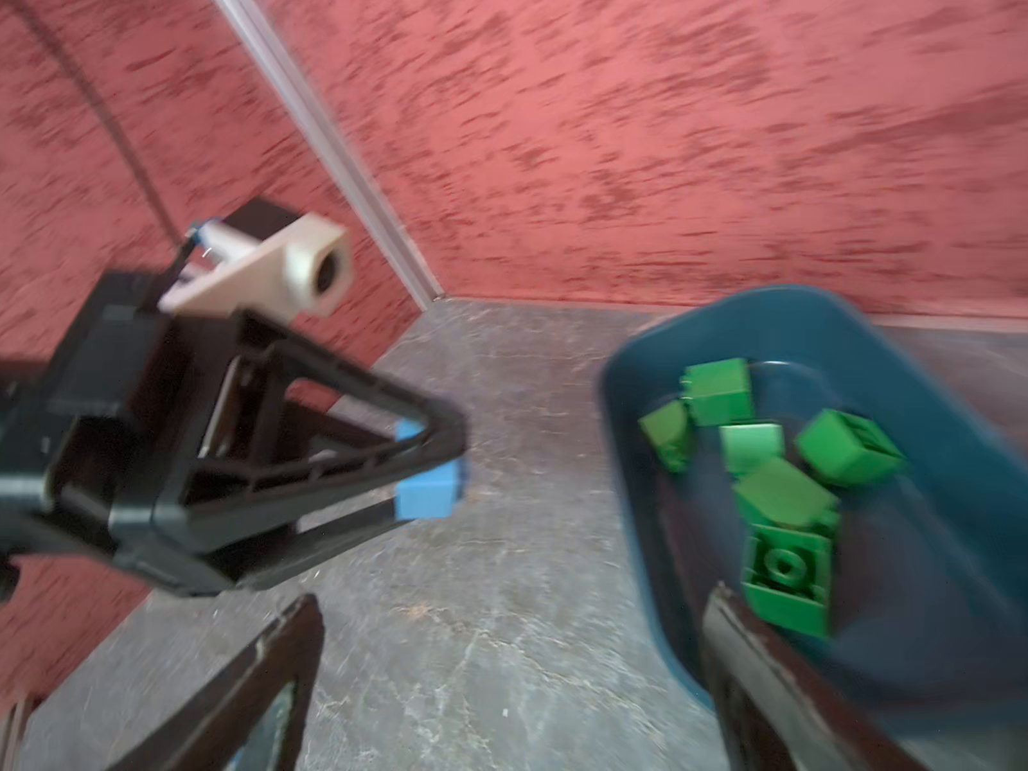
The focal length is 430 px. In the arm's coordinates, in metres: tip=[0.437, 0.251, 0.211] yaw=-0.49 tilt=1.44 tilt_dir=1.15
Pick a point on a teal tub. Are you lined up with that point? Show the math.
Teal tub: pixel (1017, 509)
Where the gripper would land if lowered vertically: below the image
Offset right in the image ≈ 0.166 m
Offset up in the image ≈ 0.066 m
Image right, in the arm's axes = (cos(yaw), sin(yaw)) = (cos(-0.49), sin(-0.49)) = (0.882, -0.471)
Image up, in the arm's axes = (-sin(yaw), cos(yaw)) = (0.471, 0.882)
Move = offset right * image right + offset up * image up = 0.166 * (0.882, -0.471) + 0.066 * (0.471, 0.882) = (0.177, -0.020) m
New position = tip + move = (0.437, 0.251) + (0.177, -0.020) = (0.614, 0.231) m
Distance to move = sqrt(0.177^2 + (-0.020)^2) = 0.178 m
Lined up (within 0.02 m)? 0.178 >= 0.02, so no
